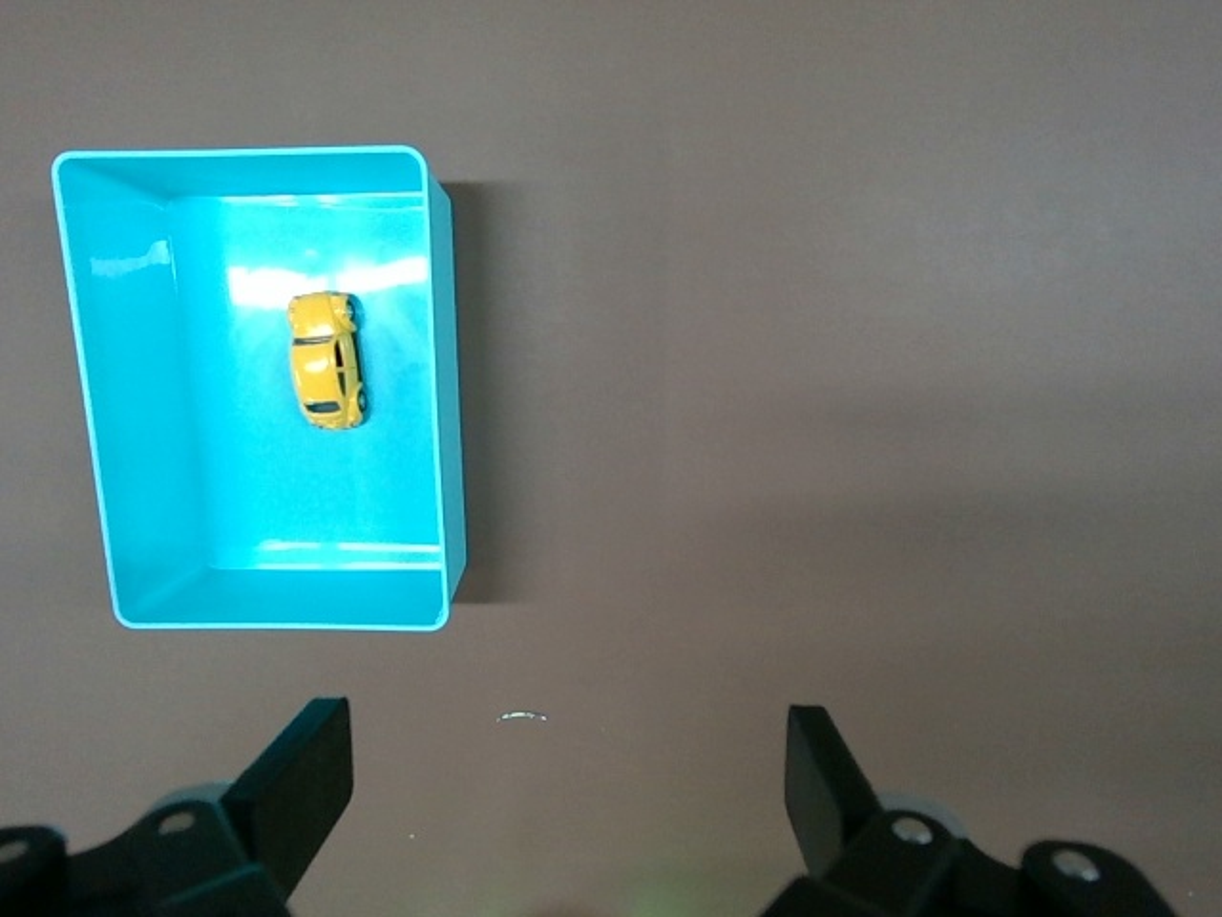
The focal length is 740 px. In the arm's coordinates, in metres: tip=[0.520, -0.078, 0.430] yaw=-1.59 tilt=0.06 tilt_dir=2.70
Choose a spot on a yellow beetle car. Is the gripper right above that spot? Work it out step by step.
Yellow beetle car: at (325, 362)
Where the gripper would land: (618, 465)
Gap right in the image ≈ -0.213 m
Gap up in the image ≈ 0.087 m
Image right, in the arm's axes = (cos(yaw), sin(yaw)) = (cos(-1.59), sin(-1.59)) = (-0.019, -1.000)
Image up, in the arm's axes = (-sin(yaw), cos(yaw)) = (1.000, -0.019)
Move = gap right × image right + gap up × image up = -0.213 × (-0.019, -1.000) + 0.087 × (1.000, -0.019) = (0.091, 0.211) m
Target = tip + move = (0.520, -0.078) + (0.091, 0.211) = (0.611, 0.133) m
Length of the move = √(0.091² + 0.211²) = 0.230 m
Lined up (within 0.02 m)? 0.230 ≥ 0.02, so no
